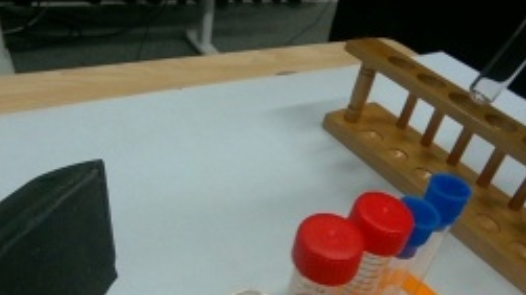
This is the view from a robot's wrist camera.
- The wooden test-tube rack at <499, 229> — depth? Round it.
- 13 in
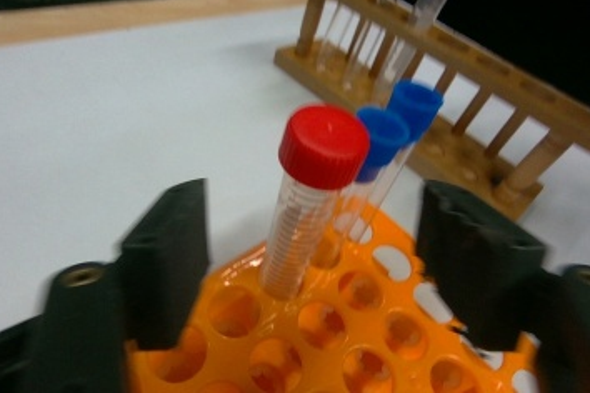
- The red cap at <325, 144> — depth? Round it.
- 3 in
